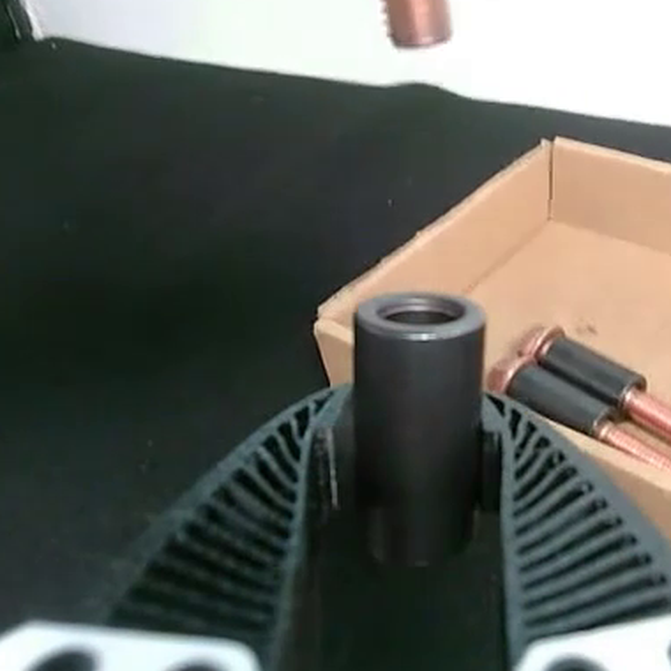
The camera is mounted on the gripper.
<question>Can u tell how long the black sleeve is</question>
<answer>roughly 4.2 cm</answer>
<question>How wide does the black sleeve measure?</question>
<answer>roughly 1.9 cm</answer>
